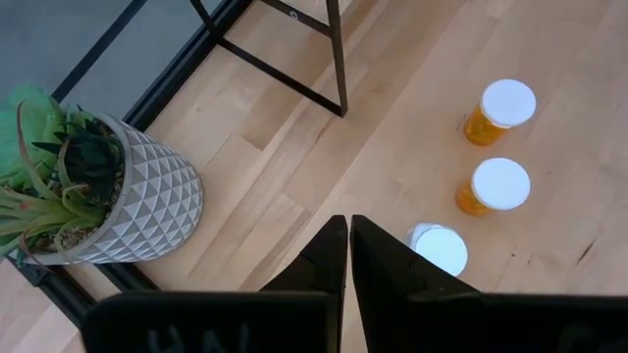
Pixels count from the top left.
Would rotating the camera to the left push the white patterned pot at 151,222 further from the centre of view? Answer in JSON.
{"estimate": "no"}
Using clock directions with 12 straight ahead, is the cap at 508,101 nearer 9 o'clock or 3 o'clock for someone behind the camera facing the same way? Answer in JSON.
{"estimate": "3 o'clock"}
Would the cap at 508,101 have to move rightward in the picture to reach its centre? Answer in JSON.
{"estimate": "no"}
